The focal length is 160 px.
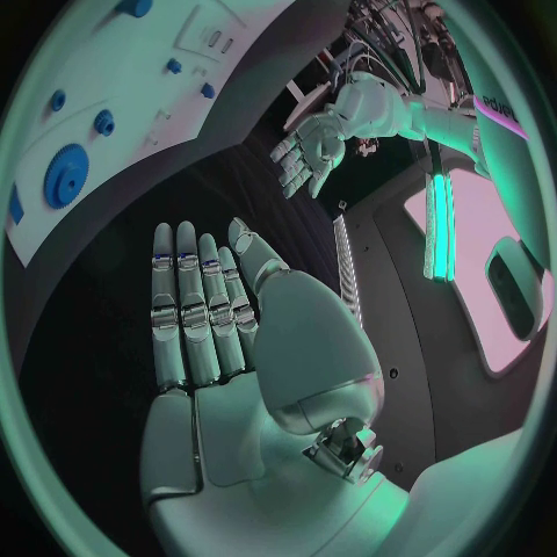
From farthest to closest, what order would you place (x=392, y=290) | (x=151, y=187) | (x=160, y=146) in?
(x=392, y=290), (x=151, y=187), (x=160, y=146)

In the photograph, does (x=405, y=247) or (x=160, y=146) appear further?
(x=405, y=247)

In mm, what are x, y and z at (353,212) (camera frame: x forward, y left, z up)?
(2599, -1469, 964)

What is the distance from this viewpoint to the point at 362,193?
2566 millimetres

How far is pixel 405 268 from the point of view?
1.364m

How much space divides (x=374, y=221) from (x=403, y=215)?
0.469m

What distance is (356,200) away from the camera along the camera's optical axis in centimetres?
264.7

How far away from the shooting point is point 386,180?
7.643 ft

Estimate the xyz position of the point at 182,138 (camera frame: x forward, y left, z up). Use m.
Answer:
(0.258, 0.201, 0.245)

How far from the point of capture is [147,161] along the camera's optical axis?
209 mm

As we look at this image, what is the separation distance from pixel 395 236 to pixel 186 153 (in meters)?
2.265

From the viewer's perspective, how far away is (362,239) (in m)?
2.084

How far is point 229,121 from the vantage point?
1.244 feet

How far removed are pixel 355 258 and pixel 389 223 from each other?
68.1 centimetres

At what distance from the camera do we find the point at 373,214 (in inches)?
86.36

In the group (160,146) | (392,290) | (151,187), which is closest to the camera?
(160,146)

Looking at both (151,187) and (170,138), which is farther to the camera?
(151,187)

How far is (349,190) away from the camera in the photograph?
257.6cm

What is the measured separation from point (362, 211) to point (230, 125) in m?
2.683

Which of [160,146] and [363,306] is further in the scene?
[363,306]

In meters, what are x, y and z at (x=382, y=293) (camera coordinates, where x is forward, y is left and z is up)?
(1.456, -1.170, -0.133)

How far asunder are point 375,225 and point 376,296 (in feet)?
3.418

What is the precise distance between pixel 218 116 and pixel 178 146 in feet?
0.431
